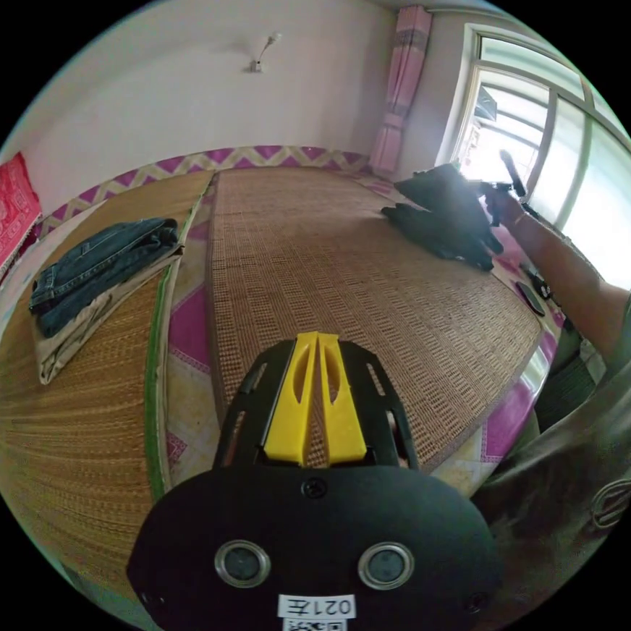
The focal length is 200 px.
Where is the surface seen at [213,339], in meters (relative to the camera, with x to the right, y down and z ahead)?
(-0.171, 0.037, 0.319)

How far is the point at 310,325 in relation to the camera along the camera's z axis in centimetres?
35.8

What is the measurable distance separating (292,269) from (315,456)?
0.38 metres

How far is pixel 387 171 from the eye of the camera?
1710 millimetres

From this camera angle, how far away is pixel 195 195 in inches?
33.82

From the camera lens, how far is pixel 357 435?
0.06m

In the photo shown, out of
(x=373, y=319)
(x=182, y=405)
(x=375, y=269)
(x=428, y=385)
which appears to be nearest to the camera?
(x=182, y=405)

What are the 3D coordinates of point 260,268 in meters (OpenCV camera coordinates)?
(-0.126, -0.108, 0.459)

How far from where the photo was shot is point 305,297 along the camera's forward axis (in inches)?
16.07

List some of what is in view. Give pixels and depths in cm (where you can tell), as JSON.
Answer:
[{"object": "woven straw mat", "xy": [347, 268], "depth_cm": 50.2}, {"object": "window", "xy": [564, 166]}, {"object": "grey shirt", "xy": [600, 456]}]

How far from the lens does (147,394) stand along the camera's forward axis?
22.3cm

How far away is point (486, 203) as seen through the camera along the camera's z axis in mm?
815

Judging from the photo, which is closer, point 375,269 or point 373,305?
point 373,305

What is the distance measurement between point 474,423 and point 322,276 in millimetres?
428

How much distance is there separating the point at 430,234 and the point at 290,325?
1.988ft

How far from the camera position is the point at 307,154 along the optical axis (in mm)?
1649

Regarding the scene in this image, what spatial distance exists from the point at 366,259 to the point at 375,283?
0.356 feet

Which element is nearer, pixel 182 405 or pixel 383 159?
pixel 182 405
